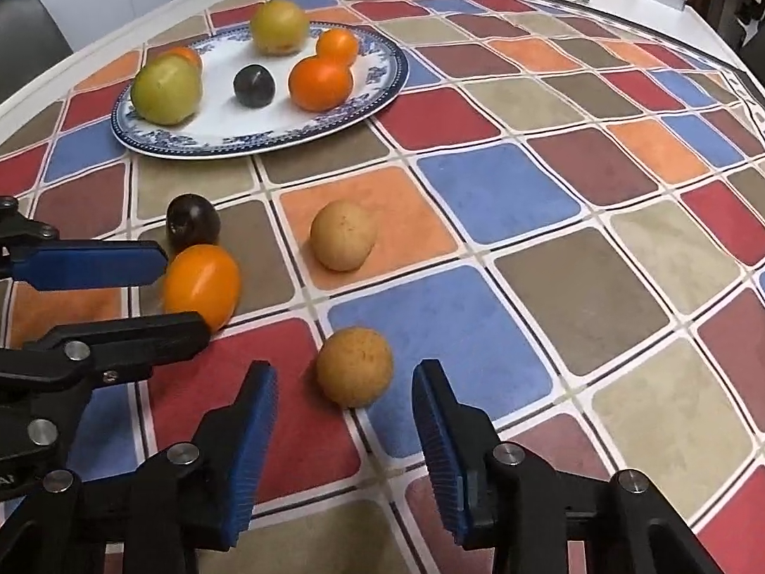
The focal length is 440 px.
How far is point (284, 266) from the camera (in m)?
0.184
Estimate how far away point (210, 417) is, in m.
0.092
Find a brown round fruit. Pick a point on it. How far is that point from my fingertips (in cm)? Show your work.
Where the fingertips would meet: pixel (348, 375), depth ~ 12.9 cm
Brown round fruit: pixel (354, 366), depth ~ 13.0 cm
Ahead = object depth - fingertip depth = 13.0 - 12.9 = 0.1 cm
Right of the fingertips ~ 0.2 cm
Down from the fingertips ~ -0.3 cm
Straight-line distance = sqrt(ahead**2 + right**2 + down**2) = sqrt(0.1**2 + 0.2**2 + (-0.3)**2) = 0.4 cm
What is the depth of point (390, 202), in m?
0.207
